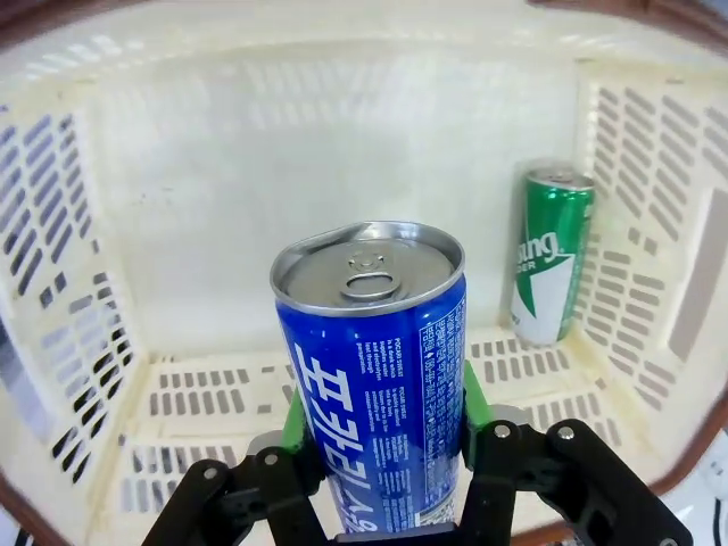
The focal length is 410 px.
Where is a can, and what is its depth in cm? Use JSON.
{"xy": [370, 292], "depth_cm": 9.4}
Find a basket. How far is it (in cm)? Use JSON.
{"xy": [183, 139], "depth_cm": 25.0}
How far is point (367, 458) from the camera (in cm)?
10.3
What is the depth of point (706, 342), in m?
0.173
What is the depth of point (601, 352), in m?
0.282
